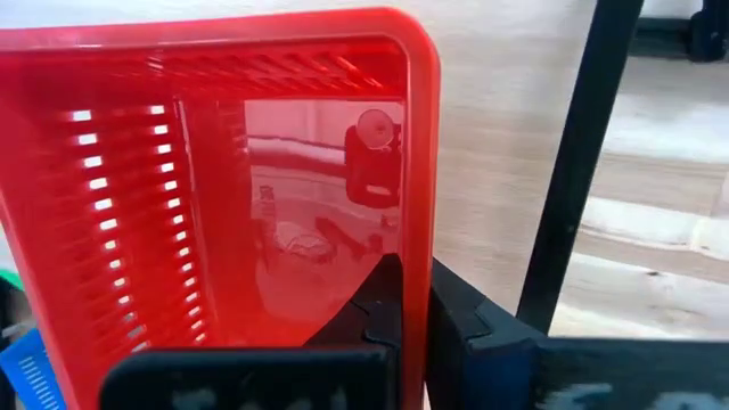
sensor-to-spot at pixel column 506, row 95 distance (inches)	5
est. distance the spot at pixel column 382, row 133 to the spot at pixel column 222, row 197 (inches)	3
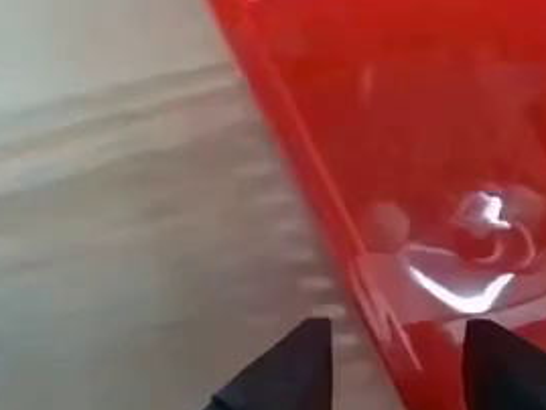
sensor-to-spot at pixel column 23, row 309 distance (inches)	6
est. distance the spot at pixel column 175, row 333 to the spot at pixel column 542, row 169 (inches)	4
